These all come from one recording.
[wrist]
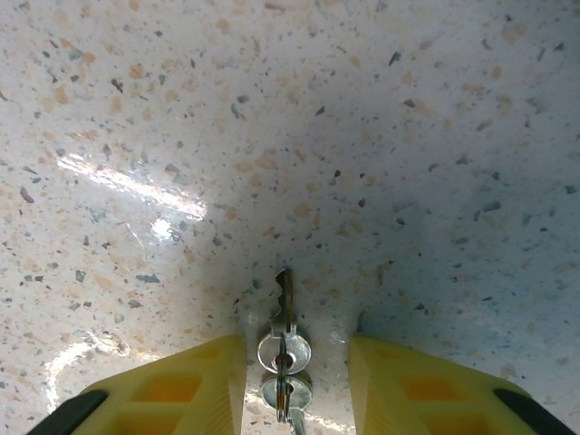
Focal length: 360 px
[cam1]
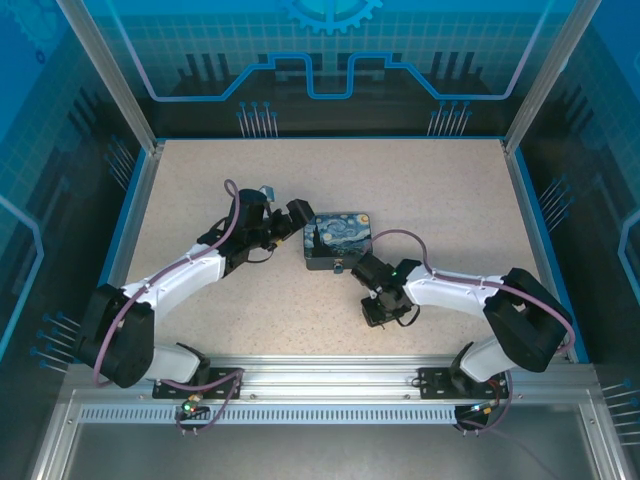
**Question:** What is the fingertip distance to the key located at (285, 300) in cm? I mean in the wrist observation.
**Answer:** 1.6

